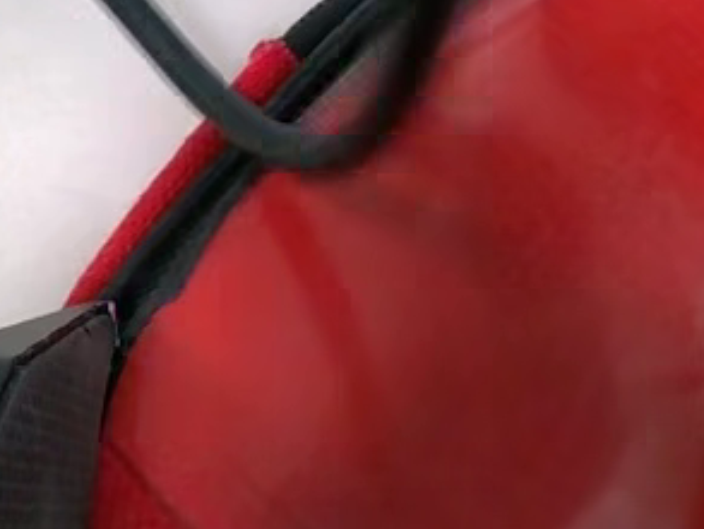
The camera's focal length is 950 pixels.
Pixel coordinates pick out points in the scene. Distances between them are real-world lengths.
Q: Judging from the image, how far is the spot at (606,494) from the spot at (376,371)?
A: 2.6 cm
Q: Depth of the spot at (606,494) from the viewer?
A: 9.5 cm
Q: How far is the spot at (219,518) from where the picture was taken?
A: 9.0 cm
